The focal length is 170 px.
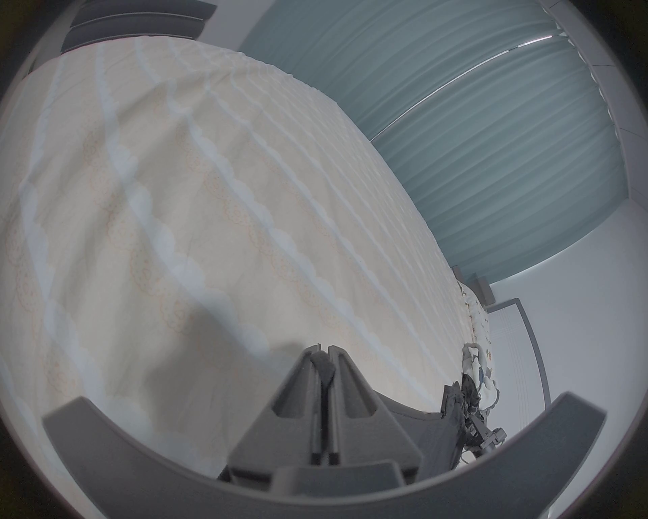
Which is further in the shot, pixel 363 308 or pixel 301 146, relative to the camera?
pixel 301 146

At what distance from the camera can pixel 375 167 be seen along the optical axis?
1.896ft

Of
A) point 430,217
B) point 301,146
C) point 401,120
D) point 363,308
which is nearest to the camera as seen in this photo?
point 363,308

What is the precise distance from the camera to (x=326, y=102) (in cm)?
62.2

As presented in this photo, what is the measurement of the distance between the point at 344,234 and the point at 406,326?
17.4 centimetres

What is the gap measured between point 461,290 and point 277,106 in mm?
1488

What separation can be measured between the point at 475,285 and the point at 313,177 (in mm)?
1908

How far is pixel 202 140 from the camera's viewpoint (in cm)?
12.3

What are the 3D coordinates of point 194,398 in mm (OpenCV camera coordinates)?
(-66, 72, 62)

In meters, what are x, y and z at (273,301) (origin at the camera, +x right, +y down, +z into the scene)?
(-0.036, 0.031, 0.121)

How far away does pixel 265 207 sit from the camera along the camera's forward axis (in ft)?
0.49

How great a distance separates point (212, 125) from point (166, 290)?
0.17 m

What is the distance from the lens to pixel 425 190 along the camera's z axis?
1.21 metres

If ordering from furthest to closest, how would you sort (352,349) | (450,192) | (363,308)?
(450,192) > (363,308) > (352,349)

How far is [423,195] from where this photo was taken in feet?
4.08

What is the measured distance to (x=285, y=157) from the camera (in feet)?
0.66

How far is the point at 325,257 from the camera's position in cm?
17.9

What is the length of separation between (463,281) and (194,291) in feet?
6.75

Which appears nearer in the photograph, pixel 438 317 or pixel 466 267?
pixel 438 317

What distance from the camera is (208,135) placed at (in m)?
0.13

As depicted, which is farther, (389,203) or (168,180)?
(389,203)

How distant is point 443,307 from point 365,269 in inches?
17.33

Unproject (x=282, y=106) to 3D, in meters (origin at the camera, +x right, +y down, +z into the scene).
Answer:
(-0.081, -0.304, 0.277)
